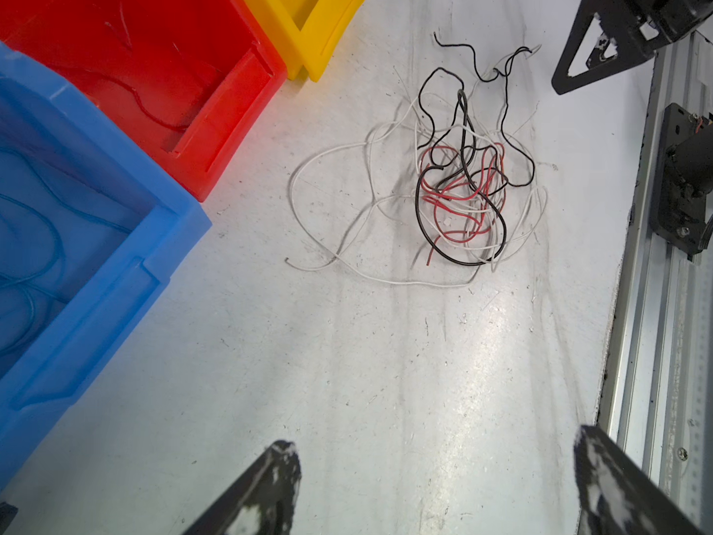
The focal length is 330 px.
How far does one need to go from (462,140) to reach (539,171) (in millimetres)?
91

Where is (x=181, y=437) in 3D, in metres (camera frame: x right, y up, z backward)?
(-0.100, -0.094, -0.222)

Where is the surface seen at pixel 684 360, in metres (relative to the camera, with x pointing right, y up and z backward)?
(0.327, -0.088, -0.280)

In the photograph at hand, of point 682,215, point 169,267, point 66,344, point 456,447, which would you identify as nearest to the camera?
point 66,344

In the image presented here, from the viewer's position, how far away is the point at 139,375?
22.8 cm

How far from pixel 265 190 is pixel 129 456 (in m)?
0.173

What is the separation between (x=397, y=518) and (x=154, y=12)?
14.49 inches

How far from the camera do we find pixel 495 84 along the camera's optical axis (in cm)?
33.2

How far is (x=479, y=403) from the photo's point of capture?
0.809ft

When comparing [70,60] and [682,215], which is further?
[682,215]

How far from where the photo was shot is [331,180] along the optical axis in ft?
0.910

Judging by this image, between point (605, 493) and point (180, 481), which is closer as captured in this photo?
point (605, 493)

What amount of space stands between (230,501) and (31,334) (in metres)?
0.214

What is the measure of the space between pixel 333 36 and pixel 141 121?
0.498 ft

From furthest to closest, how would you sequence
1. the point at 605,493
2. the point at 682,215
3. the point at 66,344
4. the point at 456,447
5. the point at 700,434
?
1. the point at 682,215
2. the point at 700,434
3. the point at 456,447
4. the point at 66,344
5. the point at 605,493

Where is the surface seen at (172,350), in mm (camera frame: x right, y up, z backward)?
(-111, -48, -233)

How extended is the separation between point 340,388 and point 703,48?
0.689 meters

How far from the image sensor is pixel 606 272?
29.3 centimetres

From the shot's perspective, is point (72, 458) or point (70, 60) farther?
point (70, 60)

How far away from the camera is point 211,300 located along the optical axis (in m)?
0.243

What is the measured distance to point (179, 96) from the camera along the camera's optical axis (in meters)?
0.275

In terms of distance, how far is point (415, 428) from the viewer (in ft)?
0.777

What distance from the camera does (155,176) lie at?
18.3 cm
